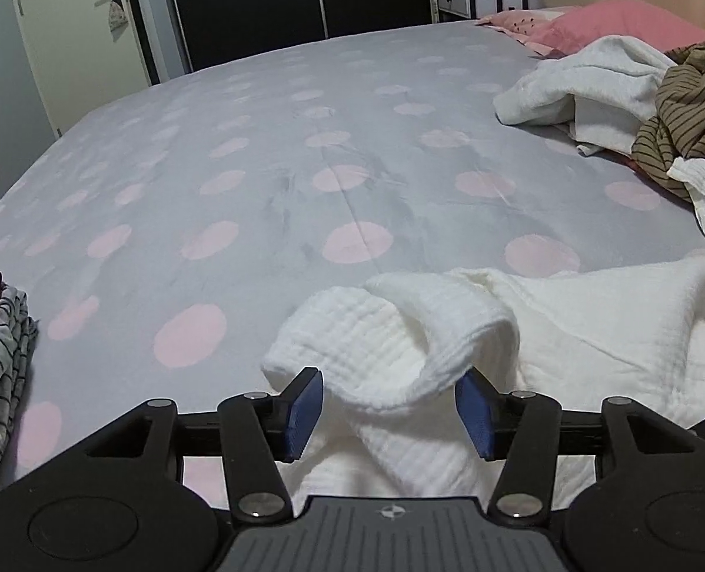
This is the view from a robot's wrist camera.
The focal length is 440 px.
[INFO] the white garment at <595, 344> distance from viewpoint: 19cm
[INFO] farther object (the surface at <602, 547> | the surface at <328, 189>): The surface at <328, 189>
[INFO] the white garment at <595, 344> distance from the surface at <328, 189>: 41cm
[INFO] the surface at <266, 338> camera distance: 36cm
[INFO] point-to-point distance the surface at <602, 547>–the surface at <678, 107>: 56cm
